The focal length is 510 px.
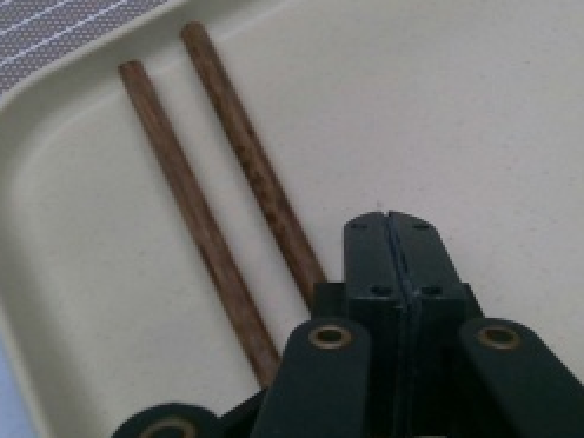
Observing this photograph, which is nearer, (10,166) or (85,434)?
(85,434)

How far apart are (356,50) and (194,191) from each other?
2.39 inches

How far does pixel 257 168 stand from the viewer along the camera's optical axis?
12.9 cm

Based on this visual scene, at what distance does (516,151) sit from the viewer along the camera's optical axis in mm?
123

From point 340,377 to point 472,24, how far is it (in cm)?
11.9

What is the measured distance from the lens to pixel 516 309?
10.6 centimetres

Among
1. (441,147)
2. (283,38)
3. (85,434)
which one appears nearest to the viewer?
(85,434)

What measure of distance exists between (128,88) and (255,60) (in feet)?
0.117

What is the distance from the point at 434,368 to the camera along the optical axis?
0.075 m

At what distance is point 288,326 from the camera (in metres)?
0.112

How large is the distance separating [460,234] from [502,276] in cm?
1.3

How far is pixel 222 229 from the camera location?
124mm

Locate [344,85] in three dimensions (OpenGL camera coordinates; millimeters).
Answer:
(15, 36, -138)

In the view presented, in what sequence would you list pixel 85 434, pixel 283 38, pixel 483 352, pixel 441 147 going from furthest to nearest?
pixel 283 38, pixel 441 147, pixel 85 434, pixel 483 352

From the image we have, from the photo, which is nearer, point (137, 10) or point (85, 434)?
point (85, 434)

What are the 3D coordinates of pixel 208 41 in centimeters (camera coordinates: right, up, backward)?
(-2.3, 5.1, -14.7)

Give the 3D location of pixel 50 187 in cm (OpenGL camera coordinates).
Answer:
(-6.2, 0.8, -13.6)

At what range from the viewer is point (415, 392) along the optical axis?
2.99 inches

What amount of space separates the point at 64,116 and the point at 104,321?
60 millimetres

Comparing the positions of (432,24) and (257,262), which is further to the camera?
(432,24)

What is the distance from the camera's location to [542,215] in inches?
4.52

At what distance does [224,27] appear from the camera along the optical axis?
0.151 m

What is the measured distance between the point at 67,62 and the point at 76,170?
29mm
